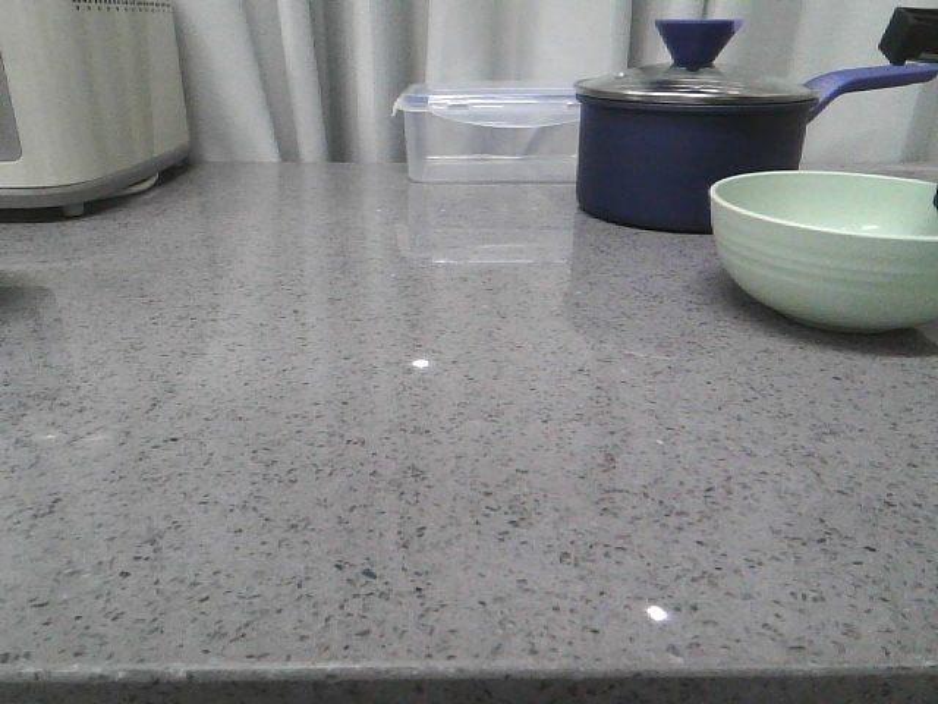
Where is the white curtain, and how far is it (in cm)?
(270, 81), 78.8 cm
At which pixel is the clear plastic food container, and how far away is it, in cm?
(425, 109), 61.9 cm
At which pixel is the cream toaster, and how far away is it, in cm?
(94, 107), 51.9 cm
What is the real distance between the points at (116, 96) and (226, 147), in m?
0.199
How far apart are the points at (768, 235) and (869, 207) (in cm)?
12.6
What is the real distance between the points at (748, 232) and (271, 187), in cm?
56.5
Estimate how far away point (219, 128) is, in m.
0.737
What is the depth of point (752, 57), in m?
0.734
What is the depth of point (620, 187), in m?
0.503
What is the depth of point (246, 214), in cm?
76.4
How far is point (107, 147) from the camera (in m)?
0.536
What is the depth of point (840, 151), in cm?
77.2
